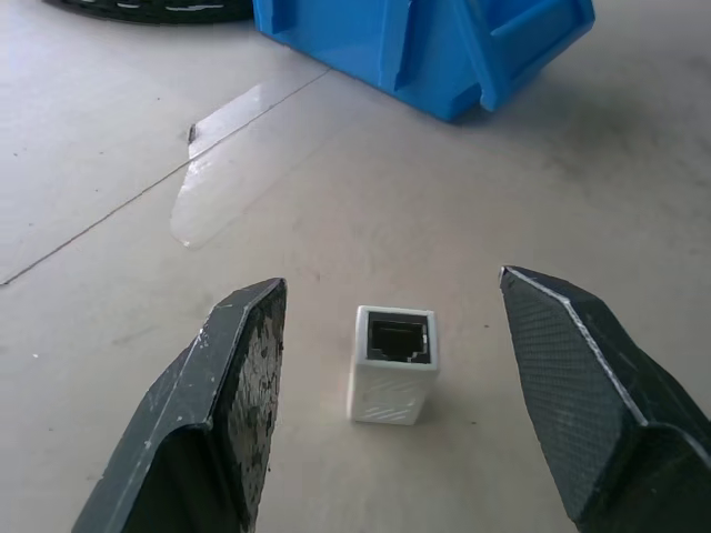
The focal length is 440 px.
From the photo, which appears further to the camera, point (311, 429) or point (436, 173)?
point (436, 173)

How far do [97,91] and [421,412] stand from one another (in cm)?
23.2

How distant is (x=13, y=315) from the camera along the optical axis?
0.148 metres

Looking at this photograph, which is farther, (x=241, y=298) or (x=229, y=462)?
(x=241, y=298)

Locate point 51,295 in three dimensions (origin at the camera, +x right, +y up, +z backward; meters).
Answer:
(-0.108, -0.010, -0.154)

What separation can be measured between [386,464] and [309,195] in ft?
0.375

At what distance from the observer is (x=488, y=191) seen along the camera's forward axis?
195mm

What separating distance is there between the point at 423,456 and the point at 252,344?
73 mm

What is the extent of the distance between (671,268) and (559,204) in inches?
1.95

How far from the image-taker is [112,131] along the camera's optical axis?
21.1 centimetres

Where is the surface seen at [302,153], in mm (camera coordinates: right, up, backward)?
(-25, 55, -209)

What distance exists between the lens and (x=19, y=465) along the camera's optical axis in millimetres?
116

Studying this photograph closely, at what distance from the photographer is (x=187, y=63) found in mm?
252

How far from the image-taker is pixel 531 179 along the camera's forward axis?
0.663 feet

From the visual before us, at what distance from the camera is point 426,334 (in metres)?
0.111

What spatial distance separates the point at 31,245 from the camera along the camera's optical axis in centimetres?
16.6

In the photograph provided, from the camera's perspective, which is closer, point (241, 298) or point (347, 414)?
point (241, 298)
